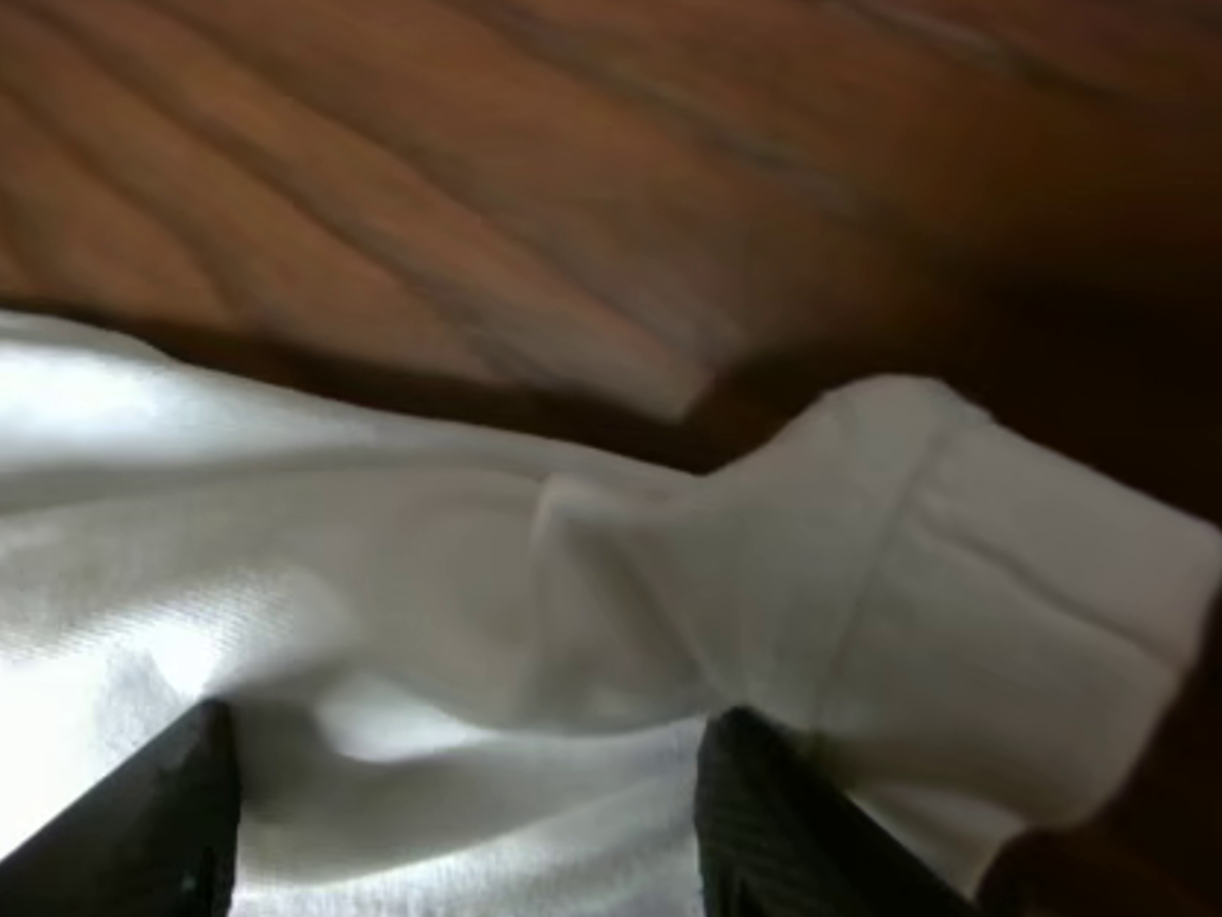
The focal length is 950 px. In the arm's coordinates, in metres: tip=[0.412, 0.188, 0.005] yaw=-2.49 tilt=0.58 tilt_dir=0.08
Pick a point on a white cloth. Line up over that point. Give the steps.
White cloth: pixel (16, 534)
Spot straight below the gripper: (507, 748)
Error right in the image ≈ -0.072 m
Error up in the image ≈ 0.016 m
Image right, in the arm's axes = (cos(yaw), sin(yaw)) = (cos(-2.49), sin(-2.49)) = (-0.795, -0.606)
Image up, in the arm's axes = (-sin(yaw), cos(yaw)) = (0.606, -0.795)
Move = error right × image right + error up × image up = -0.072 × (-0.795, -0.606) + 0.016 × (0.606, -0.795) = (0.067, 0.031) m
Goal = tip + move = (0.412, 0.188) + (0.067, 0.031) = (0.479, 0.219) m
Length of the move = √(0.067² + 0.031²) = 0.074 m
Lined up already (within 0.02 m)? 0.074 ≥ 0.02, so no
